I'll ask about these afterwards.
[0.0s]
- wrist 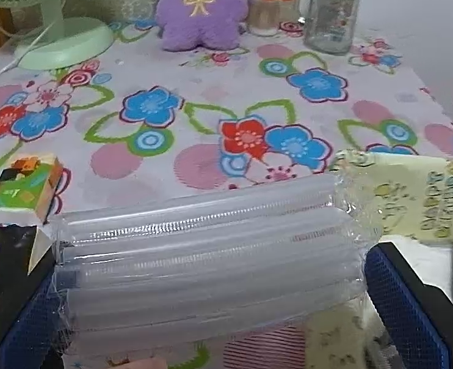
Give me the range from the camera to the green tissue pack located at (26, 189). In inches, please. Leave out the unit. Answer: 11.5
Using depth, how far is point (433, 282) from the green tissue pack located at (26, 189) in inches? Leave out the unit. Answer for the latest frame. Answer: 13.0
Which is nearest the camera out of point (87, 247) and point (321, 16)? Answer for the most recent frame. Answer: point (87, 247)
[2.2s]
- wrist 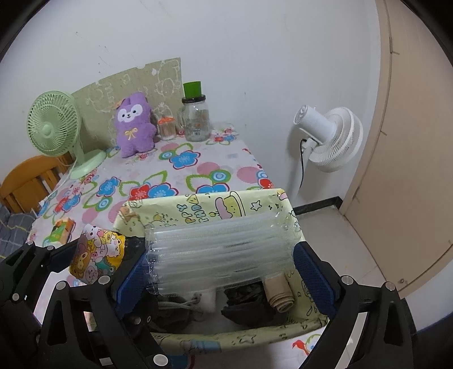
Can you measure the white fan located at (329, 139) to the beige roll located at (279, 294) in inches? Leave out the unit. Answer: 23.9
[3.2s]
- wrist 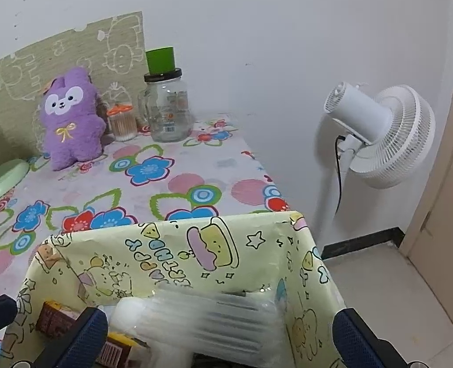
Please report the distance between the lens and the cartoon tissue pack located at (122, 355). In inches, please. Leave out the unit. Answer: 4.5
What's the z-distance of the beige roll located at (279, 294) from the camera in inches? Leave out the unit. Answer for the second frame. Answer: 5.5
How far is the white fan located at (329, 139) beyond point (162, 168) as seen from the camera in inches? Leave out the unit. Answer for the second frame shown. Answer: 5.0
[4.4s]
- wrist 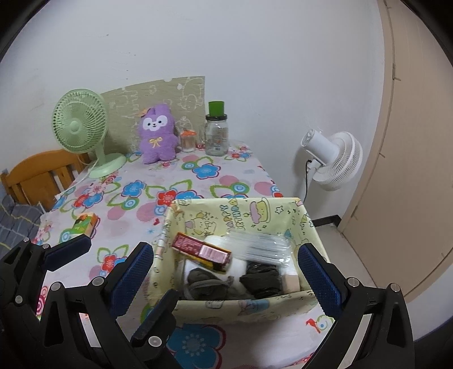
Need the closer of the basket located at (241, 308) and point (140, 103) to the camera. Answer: basket located at (241, 308)
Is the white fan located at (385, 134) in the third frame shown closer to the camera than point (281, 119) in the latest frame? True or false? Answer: True
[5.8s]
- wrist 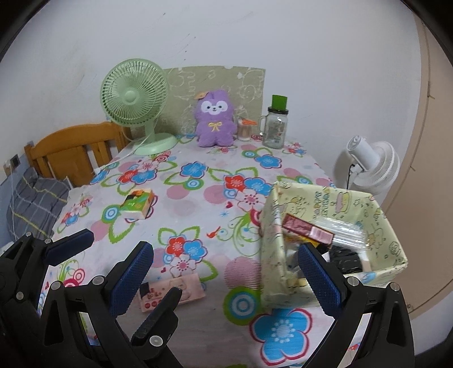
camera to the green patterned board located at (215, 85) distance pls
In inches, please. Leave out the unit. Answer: 22.2
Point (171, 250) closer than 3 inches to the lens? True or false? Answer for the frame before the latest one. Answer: False
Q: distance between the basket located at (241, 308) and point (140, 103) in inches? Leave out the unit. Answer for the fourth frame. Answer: 27.7
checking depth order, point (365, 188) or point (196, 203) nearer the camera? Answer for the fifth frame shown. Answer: point (196, 203)
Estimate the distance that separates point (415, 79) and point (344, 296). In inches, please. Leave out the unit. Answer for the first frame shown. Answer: 19.9
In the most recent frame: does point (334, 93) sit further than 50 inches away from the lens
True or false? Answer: False
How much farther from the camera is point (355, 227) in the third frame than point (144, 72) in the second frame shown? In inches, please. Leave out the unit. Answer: 24.2
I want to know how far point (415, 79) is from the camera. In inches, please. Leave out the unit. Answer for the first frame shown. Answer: 19.9
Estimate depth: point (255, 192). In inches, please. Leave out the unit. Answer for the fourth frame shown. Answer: 16.8
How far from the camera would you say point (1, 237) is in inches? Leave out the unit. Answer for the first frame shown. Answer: 4.5
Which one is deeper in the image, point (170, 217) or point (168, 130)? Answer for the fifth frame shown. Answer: point (168, 130)
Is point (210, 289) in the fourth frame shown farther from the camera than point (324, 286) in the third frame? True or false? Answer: True
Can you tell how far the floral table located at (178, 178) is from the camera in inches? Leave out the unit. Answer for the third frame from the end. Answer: 16.2
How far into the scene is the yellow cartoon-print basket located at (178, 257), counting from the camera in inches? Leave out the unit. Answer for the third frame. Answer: 7.3
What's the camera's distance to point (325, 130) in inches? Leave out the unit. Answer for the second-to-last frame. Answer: 29.5
